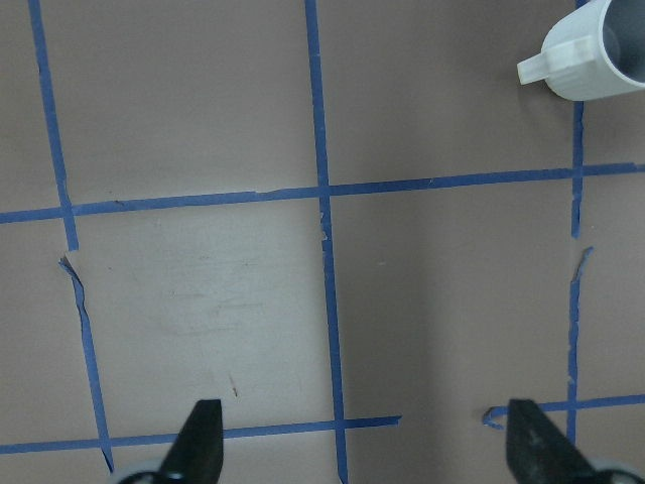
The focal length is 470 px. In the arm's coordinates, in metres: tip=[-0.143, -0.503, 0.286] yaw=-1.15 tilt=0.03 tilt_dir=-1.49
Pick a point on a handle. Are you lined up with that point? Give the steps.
Handle: pixel (574, 52)
Where the gripper would land: (331, 266)
Gap right in the picture ≈ 0.180 m
Gap up in the picture ≈ 0.169 m
Picture right, in the arm's axes = (cos(yaw), sin(yaw)) = (cos(-1.15), sin(-1.15)) = (0.408, -0.913)
Picture up, in the arm's axes = (-sin(yaw), cos(yaw)) = (0.913, 0.408)
Move = gap right × picture right + gap up × picture up = 0.180 × (0.408, -0.913) + 0.169 × (0.913, 0.408) = (0.228, -0.095) m
New position = tip + move = (-0.143, -0.503) + (0.228, -0.095) = (0.085, -0.598) m
Distance to move = √(0.228² + (-0.095)²) = 0.247 m
Lined up (within 0.02 m)? 0.247 ≥ 0.02, so no
